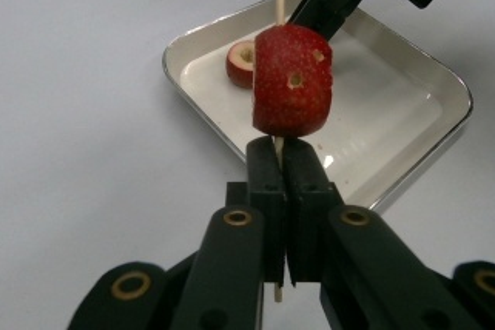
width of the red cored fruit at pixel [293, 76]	2.1 centimeters
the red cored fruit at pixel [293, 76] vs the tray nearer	the red cored fruit
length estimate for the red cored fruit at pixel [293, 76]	3.1 centimeters
